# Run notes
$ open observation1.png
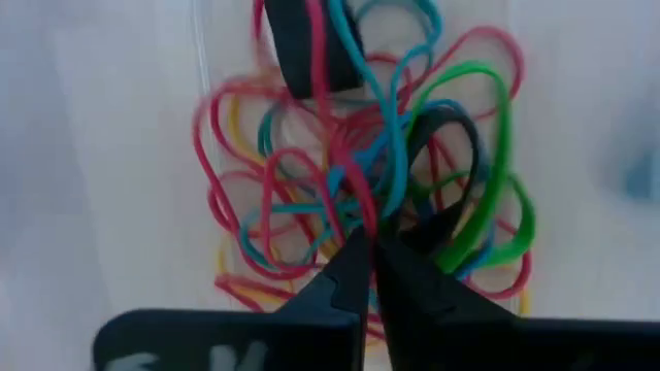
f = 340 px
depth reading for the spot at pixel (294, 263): 13.5 centimetres
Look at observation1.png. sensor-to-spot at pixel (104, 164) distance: 14.6 centimetres
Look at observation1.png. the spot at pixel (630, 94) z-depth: 11.8 centimetres
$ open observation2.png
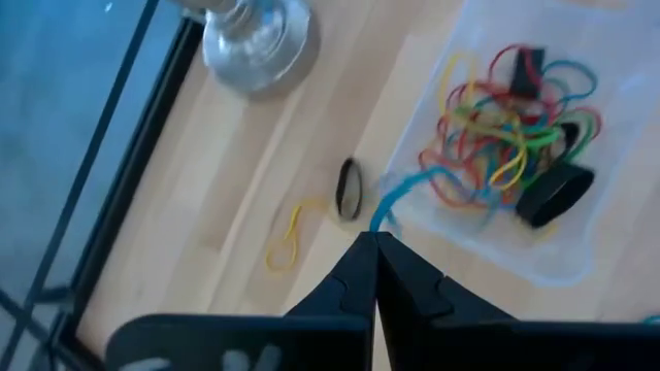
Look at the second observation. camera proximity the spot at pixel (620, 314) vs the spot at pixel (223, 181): the spot at pixel (620, 314)
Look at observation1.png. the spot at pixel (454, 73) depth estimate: 12.0 centimetres
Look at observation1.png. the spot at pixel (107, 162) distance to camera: 14.6 centimetres
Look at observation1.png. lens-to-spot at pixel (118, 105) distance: 14.2 centimetres
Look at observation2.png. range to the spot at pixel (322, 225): 33.6 centimetres
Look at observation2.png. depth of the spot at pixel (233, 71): 34.9 centimetres
